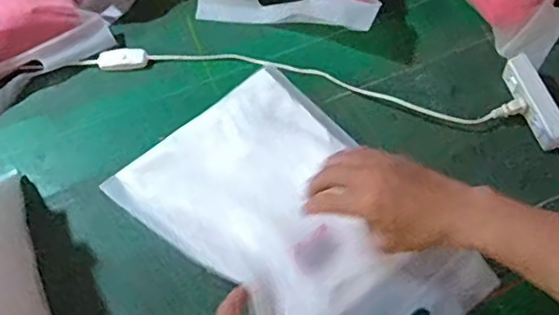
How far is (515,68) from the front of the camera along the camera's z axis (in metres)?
0.664

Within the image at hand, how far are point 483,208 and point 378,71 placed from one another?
279 mm

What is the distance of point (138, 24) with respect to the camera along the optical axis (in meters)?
0.769

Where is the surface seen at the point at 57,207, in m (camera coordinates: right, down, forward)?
(-0.242, 0.054, 0.673)

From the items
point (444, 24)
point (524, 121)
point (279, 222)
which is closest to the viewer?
point (279, 222)

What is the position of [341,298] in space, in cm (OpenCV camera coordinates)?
(6.1, 13.6, 58.1)

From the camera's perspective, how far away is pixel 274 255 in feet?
1.942

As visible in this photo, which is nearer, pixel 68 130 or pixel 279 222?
pixel 279 222

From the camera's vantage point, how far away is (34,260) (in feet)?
2.073

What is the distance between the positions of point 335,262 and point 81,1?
0.452 m

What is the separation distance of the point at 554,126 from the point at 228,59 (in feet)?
1.291

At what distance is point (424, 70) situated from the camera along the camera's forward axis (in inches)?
27.93

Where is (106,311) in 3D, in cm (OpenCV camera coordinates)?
(-17.4, 15.4, 62.3)

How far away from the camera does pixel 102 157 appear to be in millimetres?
700

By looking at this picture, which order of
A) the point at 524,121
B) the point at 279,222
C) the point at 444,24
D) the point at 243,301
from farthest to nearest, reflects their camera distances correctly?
the point at 444,24, the point at 524,121, the point at 279,222, the point at 243,301

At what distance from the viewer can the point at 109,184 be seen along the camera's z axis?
2.149 feet

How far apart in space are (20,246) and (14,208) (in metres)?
0.048

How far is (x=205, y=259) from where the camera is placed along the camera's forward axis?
0.579 m

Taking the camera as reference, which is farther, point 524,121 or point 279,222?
point 524,121

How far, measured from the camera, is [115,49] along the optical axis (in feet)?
2.432

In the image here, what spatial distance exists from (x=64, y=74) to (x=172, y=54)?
0.426 ft

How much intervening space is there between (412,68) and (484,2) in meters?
0.124
